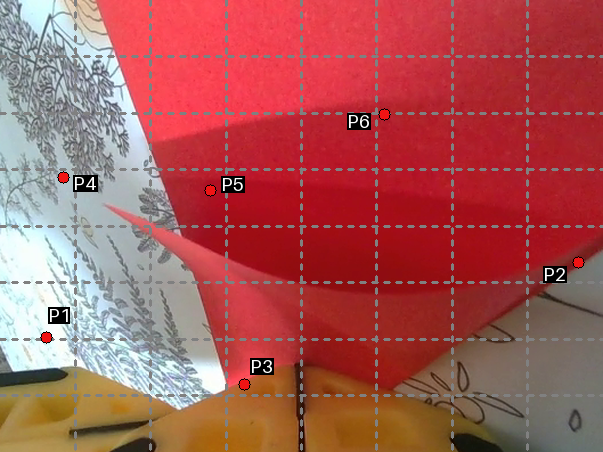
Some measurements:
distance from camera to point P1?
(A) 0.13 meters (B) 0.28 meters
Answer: (B) 0.28 meters
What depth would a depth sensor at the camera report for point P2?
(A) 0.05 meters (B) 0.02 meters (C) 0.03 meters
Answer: (A) 0.05 meters
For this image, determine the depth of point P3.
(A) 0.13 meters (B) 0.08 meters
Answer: (B) 0.08 meters
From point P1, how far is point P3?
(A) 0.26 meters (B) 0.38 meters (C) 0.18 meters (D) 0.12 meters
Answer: (A) 0.26 meters
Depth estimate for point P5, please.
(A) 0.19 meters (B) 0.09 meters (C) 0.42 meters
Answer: (B) 0.09 meters
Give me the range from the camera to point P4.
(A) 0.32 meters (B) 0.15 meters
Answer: (B) 0.15 meters
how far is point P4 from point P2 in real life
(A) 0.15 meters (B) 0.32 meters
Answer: (A) 0.15 meters
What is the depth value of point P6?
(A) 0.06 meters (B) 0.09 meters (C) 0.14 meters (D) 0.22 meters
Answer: (A) 0.06 meters
